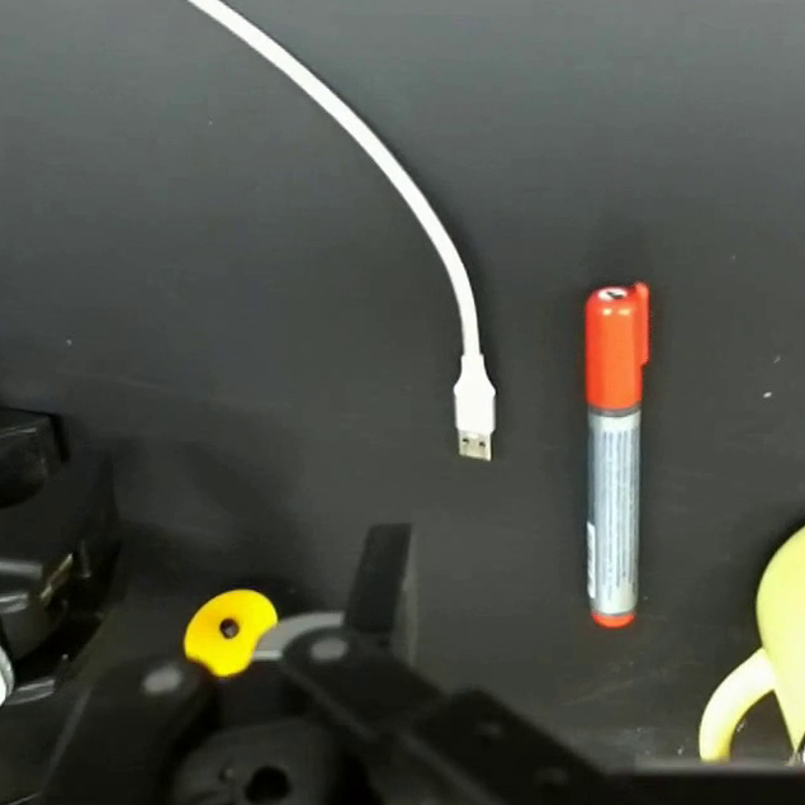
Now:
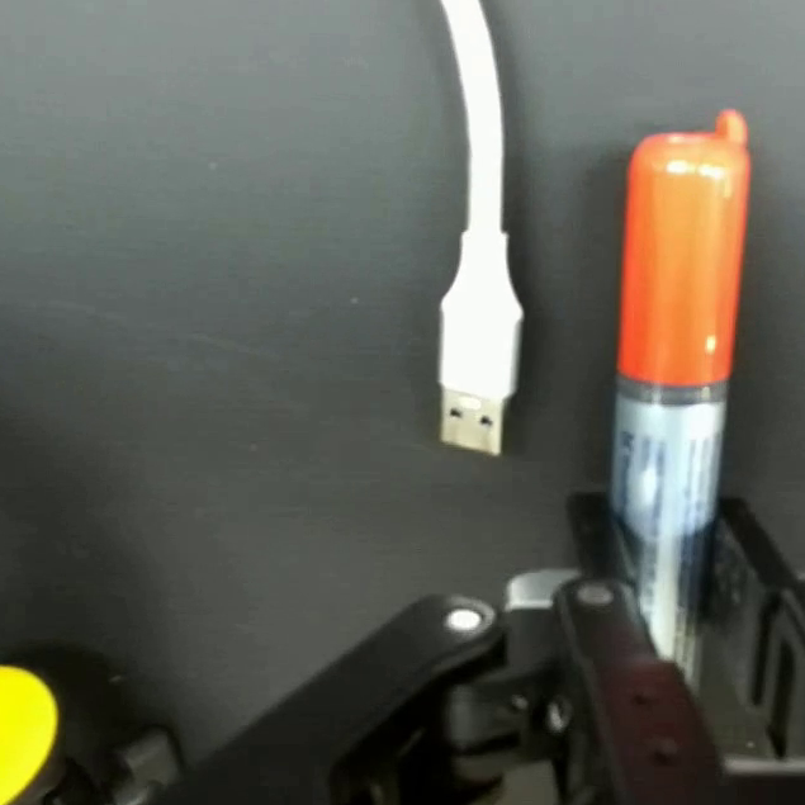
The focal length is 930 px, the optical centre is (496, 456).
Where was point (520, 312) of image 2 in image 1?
[494, 391]
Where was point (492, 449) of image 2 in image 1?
[486, 456]
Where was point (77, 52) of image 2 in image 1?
[258, 284]
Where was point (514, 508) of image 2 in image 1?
[502, 483]
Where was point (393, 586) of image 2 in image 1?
[441, 529]
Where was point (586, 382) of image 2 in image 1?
[533, 417]
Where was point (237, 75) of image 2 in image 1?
[340, 288]
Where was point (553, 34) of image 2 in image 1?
[497, 257]
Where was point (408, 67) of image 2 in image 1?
[426, 278]
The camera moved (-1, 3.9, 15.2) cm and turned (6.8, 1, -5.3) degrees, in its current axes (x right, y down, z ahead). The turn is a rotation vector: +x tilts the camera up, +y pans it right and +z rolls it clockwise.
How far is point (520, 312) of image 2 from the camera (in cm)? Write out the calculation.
Match in image 1: (494, 391)
Lens distortion: small
With the camera's turn undone = (494, 391) rotated by (-6.8, -1, 5.3) degrees = (479, 501)
Parallax in y = 501 - 312 = 189 px
Pixels from centre = 501 - 456 = 45 px
Depth = (focal length * move down - pixels from centre * move ahead) / parallax = (930 * 3.9 - 45 * 15.2) / 189 = (3627 - 684) / 189 = 2943 / 189 = 15.6 cm
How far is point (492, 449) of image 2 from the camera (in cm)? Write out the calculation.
Match in image 1: (486, 456)
Lens distortion: small
With the camera's turn undone = (486, 456) rotated by (-6.8, -1, 5.3) degrees = (465, 565)
Parallax in y = 565 - 449 = 116 px
Pixels from centre = 565 - 456 = 109 px
Depth = (focal length * move down - pixels from centre * move ahead) / parallax = (930 * 3.9 - 109 * 15.2) / 116 = (3627 - 1656.8) / 116 = 1970.2 / 116 = 17.0 cm
